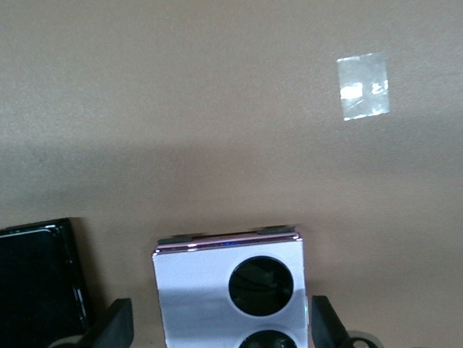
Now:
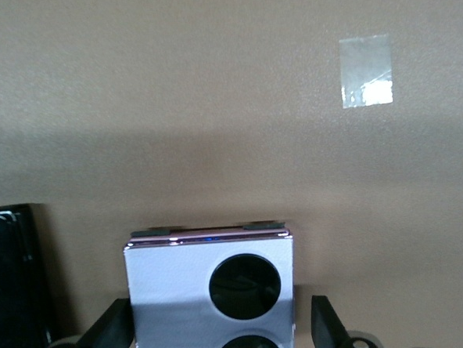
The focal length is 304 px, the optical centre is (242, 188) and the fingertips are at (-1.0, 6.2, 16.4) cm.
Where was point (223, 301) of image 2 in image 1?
[242, 299]
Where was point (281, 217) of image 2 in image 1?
[292, 222]
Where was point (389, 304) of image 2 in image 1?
[397, 301]
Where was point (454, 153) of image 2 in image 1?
[452, 156]
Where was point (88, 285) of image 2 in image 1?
[121, 288]
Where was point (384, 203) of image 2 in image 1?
[387, 205]
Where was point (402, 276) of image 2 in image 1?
[408, 273]
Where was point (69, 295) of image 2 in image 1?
[105, 296]
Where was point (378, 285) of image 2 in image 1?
[386, 283]
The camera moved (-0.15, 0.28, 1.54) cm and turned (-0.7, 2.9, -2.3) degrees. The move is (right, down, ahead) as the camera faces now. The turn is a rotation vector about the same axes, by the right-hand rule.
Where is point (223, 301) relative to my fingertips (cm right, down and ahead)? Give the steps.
Same point in image 1: (242, 299)
Lens distortion: small
With the camera's turn undone = (242, 299) rotated by (0.7, -2.9, 2.3) degrees = (222, 295)
Parallax in y = 295 - 301 = -6 px, too small to triangulate
Depth ≈ 13.9 cm
Right of the camera = (x - centre x) · depth / focal length = (223 - 242) · 13.9 / 304 = -0.9 cm
Down from the camera = (y - centre y) · depth / focal length = (301 - 188) · 13.9 / 304 = 5.2 cm
Offset = (right, down, depth) - fingertips = (-0.9, 5.2, 13.9) - (-1.0, 6.2, 16.4) = (0.1, -1.0, -2.5) cm
Is that point where the fingertips would close? maybe
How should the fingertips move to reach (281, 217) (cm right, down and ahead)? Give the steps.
Same point in image 1: (292, 222)
Lens distortion: small
With the camera's turn undone = (292, 222) rotated by (0.7, -2.9, 2.3) degrees = (275, 220)
Parallax in x = 275 - 281 = -6 px, too small to triangulate
Depth ≈ 14.8 cm
Right of the camera = (x - centre x) · depth / focal length = (281 - 242) · 14.8 / 304 = 1.9 cm
Down from the camera = (y - centre y) · depth / focal length = (217 - 188) · 14.8 / 304 = 1.4 cm
Offset = (right, down, depth) - fingertips = (1.9, 1.4, 14.8) - (-1.0, 6.2, 16.4) = (2.9, -4.8, -1.6) cm
Is that point where the fingertips would close? no
